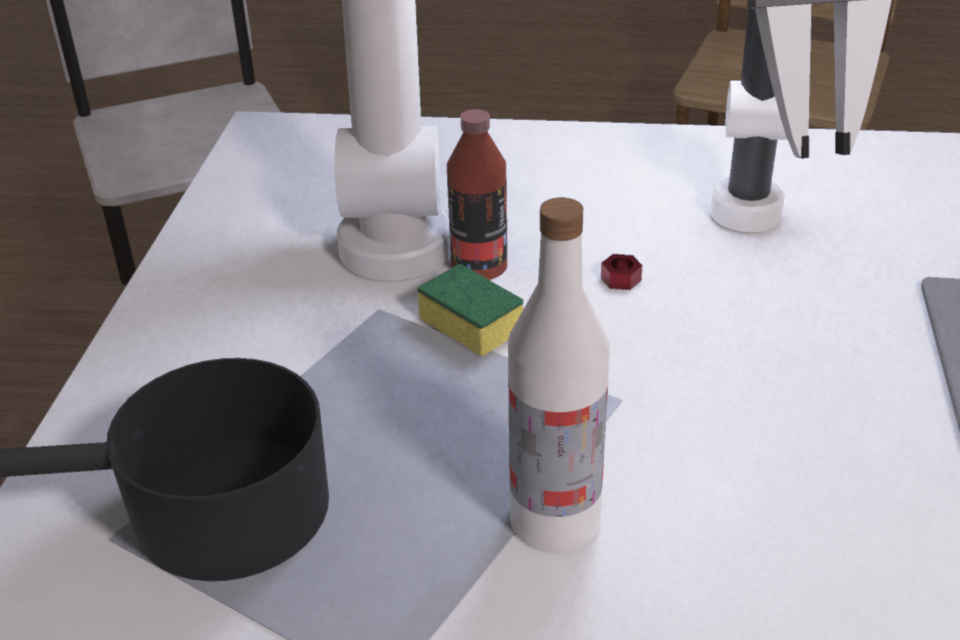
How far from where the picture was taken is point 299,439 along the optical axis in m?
1.022

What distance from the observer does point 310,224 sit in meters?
1.356

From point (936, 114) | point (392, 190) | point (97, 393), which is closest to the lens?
point (97, 393)

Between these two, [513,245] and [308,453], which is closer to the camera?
[308,453]

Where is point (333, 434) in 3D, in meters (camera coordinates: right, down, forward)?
(-0.134, 0.105, 1.058)

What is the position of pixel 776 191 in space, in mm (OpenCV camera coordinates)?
(339, -147, 1323)

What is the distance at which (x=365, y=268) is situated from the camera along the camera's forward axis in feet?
4.102

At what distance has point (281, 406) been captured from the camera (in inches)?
39.89

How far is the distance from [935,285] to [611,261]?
0.337 metres

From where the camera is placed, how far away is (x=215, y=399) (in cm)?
101.8

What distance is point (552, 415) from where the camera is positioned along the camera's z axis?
0.851m

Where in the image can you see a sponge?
(469,308)

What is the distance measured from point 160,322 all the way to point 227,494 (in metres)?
0.392

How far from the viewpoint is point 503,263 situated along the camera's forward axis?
1.258 meters

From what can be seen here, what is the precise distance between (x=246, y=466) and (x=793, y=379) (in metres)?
0.519

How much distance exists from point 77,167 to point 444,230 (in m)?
2.412

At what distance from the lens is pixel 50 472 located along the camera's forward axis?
90.0cm

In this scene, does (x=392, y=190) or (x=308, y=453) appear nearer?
(x=308, y=453)
